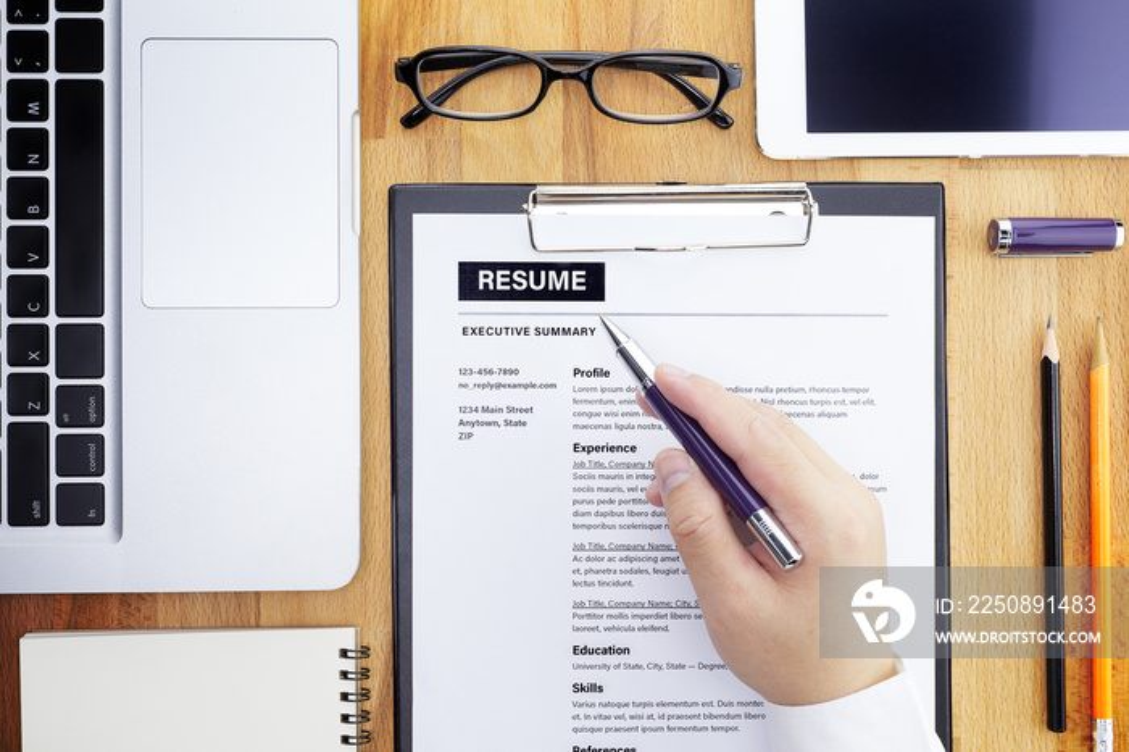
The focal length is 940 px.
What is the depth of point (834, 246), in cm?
37.7
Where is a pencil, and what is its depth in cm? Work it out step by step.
Position in the image: (1055, 536)
Edges: (1049, 320), (1058, 730)
Apparent span = √((1058 - 1049)² + (730 - 320)²) = 410 px
True span ≈ 16.6 cm
Distance = focal length × true span / apparent span = 940 × 16.6 / 410 = 38.1 cm
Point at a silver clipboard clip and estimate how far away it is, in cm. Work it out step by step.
Position in the image: (670, 215)
Edges: (531, 218), (818, 212)
Apparent span = √((818 - 531)² + (218 - 212)²) = 287 px
True span ≈ 11.4 cm
Distance = focal length × true span / apparent span = 940 × 11.4 / 287 = 37.3 cm
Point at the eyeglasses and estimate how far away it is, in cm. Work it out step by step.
Position in the image: (595, 70)
Edges: (395, 76), (737, 86)
Apparent span = √((737 - 395)² + (86 - 76)²) = 342 px
True span ≈ 14.1 cm
Distance = focal length × true span / apparent span = 940 × 14.1 / 342 = 38.8 cm
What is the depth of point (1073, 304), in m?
0.390
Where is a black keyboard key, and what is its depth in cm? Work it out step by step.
Position in the image: (79, 197)
Edges: (79, 79), (79, 315)
Apparent span = 315 - 79 = 236 px
True span ≈ 9.1 cm
Distance = focal length × true span / apparent span = 940 × 9.1 / 236 = 36.2 cm
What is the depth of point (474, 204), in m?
0.376
